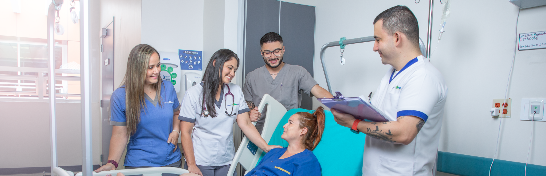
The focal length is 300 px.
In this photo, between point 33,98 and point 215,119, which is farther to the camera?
point 33,98

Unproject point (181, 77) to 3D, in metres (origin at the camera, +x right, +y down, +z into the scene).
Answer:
(-0.90, -0.10, 2.91)

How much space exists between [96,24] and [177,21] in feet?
4.82

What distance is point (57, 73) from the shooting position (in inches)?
129

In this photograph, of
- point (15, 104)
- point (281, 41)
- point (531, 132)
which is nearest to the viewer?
point (531, 132)

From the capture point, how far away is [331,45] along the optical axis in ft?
6.97

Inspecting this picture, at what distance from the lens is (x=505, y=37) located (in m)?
1.62

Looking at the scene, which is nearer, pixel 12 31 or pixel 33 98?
pixel 12 31

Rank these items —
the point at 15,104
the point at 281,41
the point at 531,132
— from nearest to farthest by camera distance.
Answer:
the point at 531,132 → the point at 281,41 → the point at 15,104

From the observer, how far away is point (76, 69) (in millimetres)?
3287

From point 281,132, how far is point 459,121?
3.64 ft

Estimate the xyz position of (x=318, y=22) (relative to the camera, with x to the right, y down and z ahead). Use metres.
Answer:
(0.47, -0.68, 3.08)

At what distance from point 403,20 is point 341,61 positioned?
1011 millimetres

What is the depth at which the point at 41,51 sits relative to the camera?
2797 millimetres

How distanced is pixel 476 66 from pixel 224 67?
58.5 inches

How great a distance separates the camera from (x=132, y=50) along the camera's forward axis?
5.00 feet

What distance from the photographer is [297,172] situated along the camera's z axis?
5.07 feet

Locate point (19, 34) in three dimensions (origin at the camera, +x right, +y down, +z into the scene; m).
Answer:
(-2.10, -0.44, 2.45)

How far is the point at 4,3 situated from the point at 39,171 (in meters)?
2.19

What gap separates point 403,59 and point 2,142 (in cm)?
409

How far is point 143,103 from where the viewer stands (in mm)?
1508

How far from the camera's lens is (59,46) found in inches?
122

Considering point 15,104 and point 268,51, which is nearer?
point 268,51
